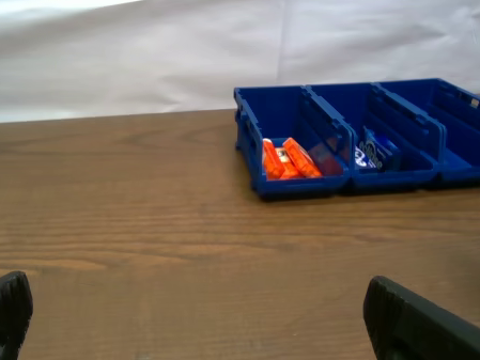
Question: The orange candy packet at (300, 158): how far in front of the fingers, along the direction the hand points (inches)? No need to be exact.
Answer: 12 in.

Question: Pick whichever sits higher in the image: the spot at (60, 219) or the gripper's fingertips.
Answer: The spot at (60, 219) is higher in the image.

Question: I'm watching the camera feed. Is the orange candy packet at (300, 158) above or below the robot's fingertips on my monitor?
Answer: The orange candy packet at (300, 158) appears above the robot's fingertips in the shot.

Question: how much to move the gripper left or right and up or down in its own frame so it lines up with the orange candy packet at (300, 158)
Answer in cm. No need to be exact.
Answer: You'd move 11 cm right and 10 cm down.

